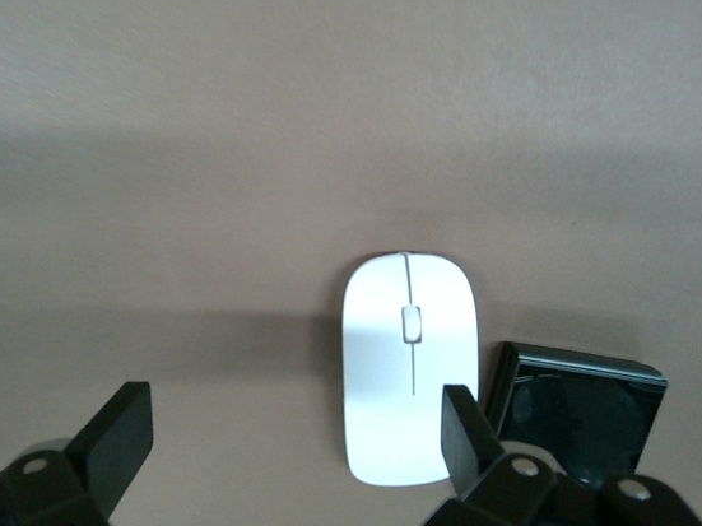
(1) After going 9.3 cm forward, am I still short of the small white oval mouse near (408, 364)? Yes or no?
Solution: No
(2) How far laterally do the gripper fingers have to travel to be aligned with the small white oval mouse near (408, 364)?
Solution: Something like 43 mm right.
